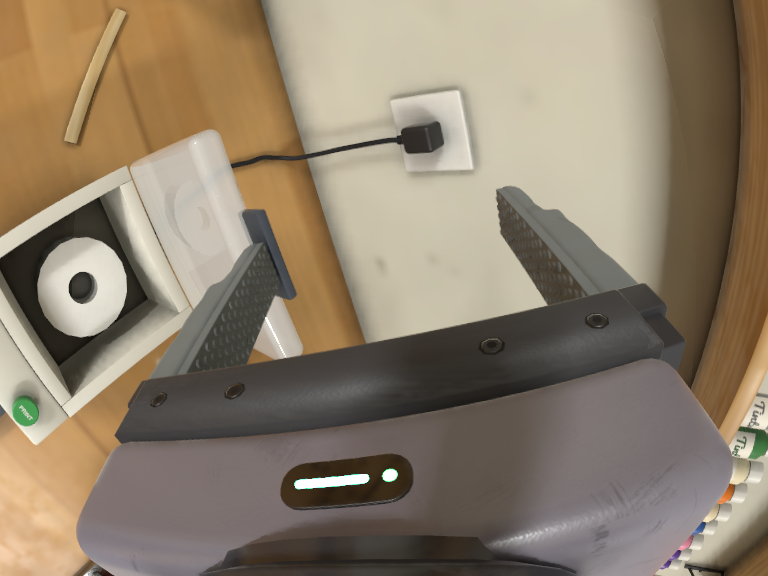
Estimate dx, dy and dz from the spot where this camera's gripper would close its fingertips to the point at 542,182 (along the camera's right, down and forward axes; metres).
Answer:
(0.155, -0.079, 0.173)

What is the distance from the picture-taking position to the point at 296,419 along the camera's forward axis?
64 millimetres

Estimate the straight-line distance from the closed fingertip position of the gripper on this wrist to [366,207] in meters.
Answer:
0.336

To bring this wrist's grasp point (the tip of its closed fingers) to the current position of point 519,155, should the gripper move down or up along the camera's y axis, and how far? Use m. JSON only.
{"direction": "up", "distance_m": 0.105}

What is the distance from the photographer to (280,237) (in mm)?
502

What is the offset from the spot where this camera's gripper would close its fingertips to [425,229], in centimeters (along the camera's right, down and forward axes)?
(5.1, -4.7, 29.0)

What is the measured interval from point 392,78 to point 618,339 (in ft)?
1.310

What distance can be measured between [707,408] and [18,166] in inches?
25.61

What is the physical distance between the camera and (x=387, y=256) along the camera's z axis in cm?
53.7

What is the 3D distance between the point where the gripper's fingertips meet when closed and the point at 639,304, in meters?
0.124

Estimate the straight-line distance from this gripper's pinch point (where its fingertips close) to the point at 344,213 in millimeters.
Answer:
367

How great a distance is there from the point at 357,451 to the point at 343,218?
50.8cm

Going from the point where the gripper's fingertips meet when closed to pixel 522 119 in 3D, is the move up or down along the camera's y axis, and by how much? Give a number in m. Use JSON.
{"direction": "up", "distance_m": 0.134}

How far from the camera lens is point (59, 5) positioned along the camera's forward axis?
219 mm

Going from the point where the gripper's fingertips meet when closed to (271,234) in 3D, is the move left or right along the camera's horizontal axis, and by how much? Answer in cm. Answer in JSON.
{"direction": "left", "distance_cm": 5.4}

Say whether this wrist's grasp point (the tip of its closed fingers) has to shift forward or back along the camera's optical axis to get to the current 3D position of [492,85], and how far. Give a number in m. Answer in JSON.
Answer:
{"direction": "forward", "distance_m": 0.146}

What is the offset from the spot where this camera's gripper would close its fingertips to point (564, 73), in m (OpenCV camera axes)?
(0.157, -0.163, 0.102)

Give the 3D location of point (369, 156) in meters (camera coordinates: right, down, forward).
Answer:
(-0.017, -0.158, 0.460)

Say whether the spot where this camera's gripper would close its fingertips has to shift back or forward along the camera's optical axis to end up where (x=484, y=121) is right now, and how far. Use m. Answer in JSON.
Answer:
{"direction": "forward", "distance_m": 0.172}

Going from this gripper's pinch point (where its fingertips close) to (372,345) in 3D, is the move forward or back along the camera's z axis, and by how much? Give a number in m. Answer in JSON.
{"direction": "back", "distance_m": 0.107}
